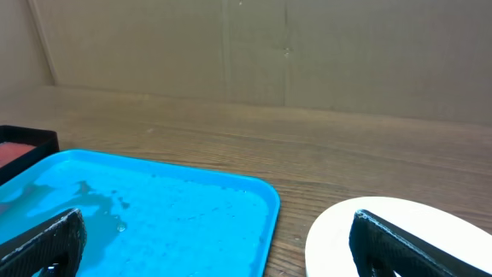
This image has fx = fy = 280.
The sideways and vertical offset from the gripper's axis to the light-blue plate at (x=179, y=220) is 4.6 cm to the left and 18.2 cm down.
